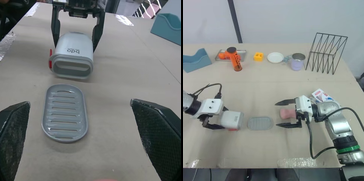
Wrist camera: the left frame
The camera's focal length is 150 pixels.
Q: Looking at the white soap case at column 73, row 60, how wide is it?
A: 0.062 m
